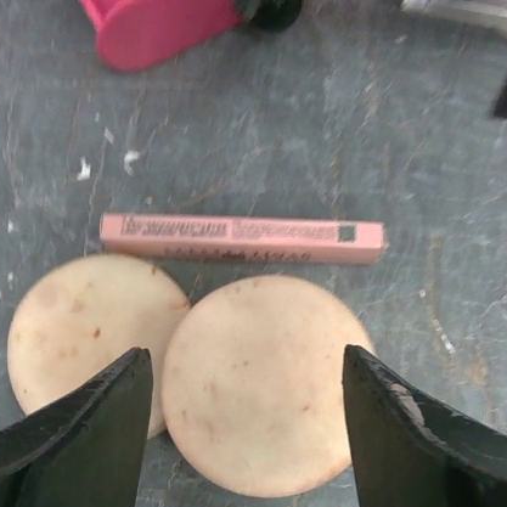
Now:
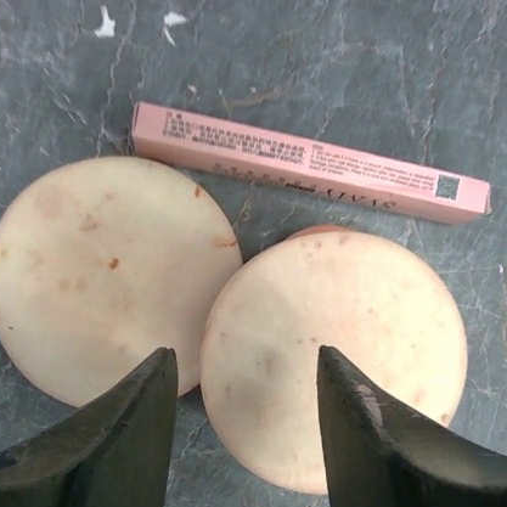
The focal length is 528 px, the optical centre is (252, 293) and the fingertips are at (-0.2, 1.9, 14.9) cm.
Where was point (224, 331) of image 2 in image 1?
[175, 366]
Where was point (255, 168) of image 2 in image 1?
[193, 246]
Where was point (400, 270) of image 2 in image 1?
[304, 299]
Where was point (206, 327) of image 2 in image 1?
[162, 367]
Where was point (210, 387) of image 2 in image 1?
[170, 413]
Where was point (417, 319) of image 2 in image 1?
[327, 334]
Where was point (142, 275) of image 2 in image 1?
[118, 339]
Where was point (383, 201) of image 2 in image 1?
[300, 254]
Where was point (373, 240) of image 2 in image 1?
[280, 280]
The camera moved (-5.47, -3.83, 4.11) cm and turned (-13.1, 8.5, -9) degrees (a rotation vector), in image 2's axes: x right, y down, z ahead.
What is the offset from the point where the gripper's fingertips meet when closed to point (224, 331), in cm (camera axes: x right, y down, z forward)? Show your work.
In image 1: (175, 366)
Lens distortion: small
Without the rotation = (175, 366) rotated by (13.1, -8.5, 9) degrees = (92, 226)
Parallax in x = 92 - 224 = -132 px
Pixels from centre = 92 - 252 = -160 px
Depth = (focal length * move right - pixels from centre * move ahead) / parallax = (528 * (-5.47) - (-160) * 4.11) / (-132) = (-2888.16 - (-657.6)) / (-132) = -2230.56 / (-132) = 16.9 cm
Right of the camera = (x - centre x) * depth / focal length = (224 - 252) * 16.9 / 528 = -0.9 cm
Down from the camera = (y - centre y) * depth / focal length = (331 - 293) * 16.9 / 528 = 1.2 cm
Offset = (right, down, depth) - fingertips = (-0.9, 1.2, 16.9) - (-0.2, 1.9, 14.9) = (-0.7, -0.7, 2.0) cm
Between the fingers? no
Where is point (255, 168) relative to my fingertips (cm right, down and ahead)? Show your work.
In image 1: (193, 246)
Lens distortion: small
Without the rotation = (193, 246) rotated by (13.1, -8.5, 9) degrees = (125, 101)
Parallax in x = 125 - 255 = -130 px
Pixels from centre = 125 - 252 = -127 px
Depth = (focal length * move right - pixels from centre * move ahead) / parallax = (528 * (-5.47) - (-127) * 4.11) / (-130) = (-2888.16 - (-521.97)) / (-130) = -2366.19 / (-130) = 18.2 cm
Right of the camera = (x - centre x) * depth / focal length = (255 - 252) * 18.2 / 528 = 0.1 cm
Down from the camera = (y - centre y) * depth / focal length = (168 - 293) * 18.2 / 528 = -4.3 cm
Offset = (right, down, depth) - fingertips = (0.1, -4.3, 18.2) - (-0.2, 1.9, 14.9) = (0.3, -6.2, 3.3) cm
Between the fingers? no
